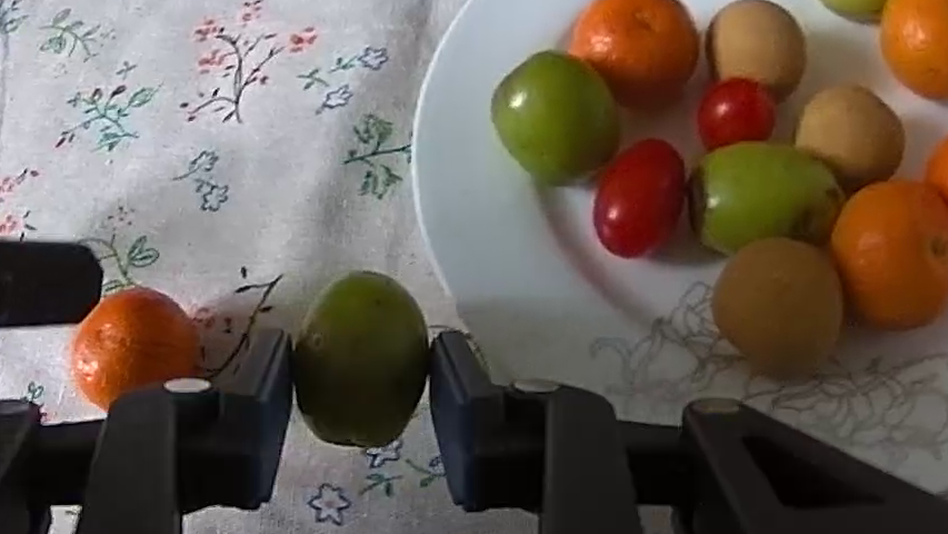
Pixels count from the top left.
(1) What's the grasp width for the green fruit at (555, 112)?
Solution: 2.9 cm
(2) please estimate depth for the white plate
Solution: 13.5 cm
